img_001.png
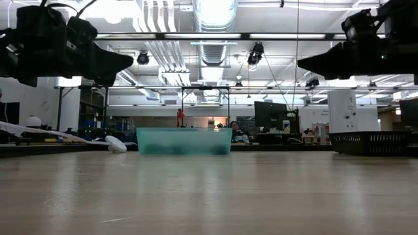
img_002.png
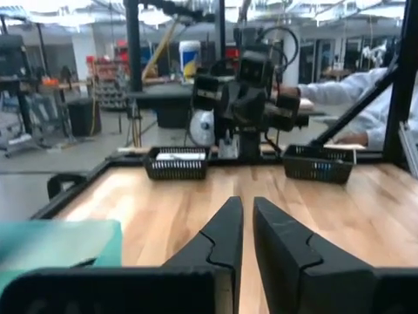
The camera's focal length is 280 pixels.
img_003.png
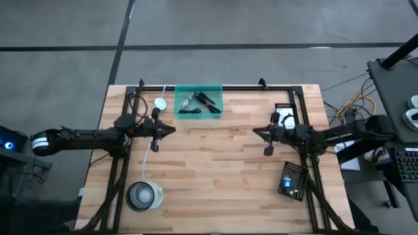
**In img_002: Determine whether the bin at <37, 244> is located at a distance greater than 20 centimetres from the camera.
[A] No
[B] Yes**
[B] Yes

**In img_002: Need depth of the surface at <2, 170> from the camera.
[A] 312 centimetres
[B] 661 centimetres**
[A] 312 centimetres

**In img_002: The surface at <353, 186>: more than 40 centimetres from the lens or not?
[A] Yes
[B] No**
[A] Yes

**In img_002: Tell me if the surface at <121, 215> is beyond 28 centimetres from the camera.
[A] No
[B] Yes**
[B] Yes

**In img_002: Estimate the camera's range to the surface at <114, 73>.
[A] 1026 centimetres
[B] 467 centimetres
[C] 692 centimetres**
[B] 467 centimetres

